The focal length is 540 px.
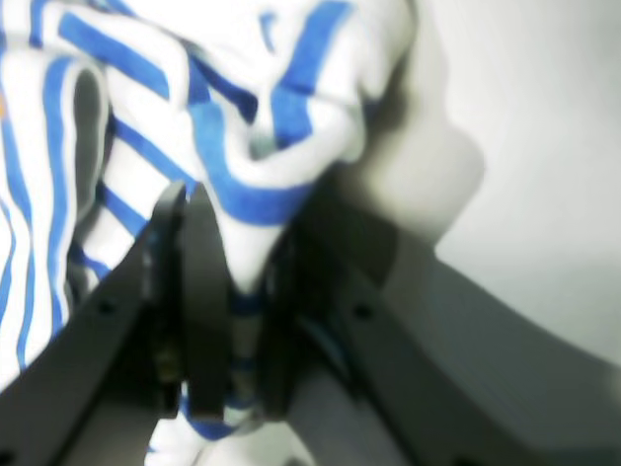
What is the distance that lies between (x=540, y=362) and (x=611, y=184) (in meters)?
0.035

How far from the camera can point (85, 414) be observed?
0.197ft

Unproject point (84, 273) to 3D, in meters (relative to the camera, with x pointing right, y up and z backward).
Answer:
(-0.064, -0.012, -0.146)

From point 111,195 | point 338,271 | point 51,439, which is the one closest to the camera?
point 51,439

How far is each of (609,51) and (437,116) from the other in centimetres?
2.9

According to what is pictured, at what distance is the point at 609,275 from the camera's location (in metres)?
0.103

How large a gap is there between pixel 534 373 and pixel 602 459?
0.019m

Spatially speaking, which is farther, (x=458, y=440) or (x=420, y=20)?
(x=420, y=20)

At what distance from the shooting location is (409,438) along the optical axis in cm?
6.1

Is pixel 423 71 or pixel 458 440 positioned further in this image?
pixel 423 71

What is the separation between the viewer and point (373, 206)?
0.123 metres

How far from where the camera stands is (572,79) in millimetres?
103

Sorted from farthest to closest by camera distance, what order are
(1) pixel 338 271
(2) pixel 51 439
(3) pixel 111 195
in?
(3) pixel 111 195, (1) pixel 338 271, (2) pixel 51 439

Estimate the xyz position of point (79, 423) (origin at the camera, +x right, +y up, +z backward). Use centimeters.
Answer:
(-2.7, -2.2, -5.8)

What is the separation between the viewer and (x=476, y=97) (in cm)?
11.2

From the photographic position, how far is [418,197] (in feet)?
0.390

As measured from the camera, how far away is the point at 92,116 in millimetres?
132

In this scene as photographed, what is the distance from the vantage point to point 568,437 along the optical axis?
0.354ft

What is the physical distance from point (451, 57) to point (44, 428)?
0.321 ft

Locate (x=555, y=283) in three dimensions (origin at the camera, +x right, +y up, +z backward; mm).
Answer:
(45, -10, -107)

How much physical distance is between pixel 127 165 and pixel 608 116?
10.2 centimetres

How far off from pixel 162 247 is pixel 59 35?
79 millimetres

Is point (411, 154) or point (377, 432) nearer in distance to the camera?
point (377, 432)
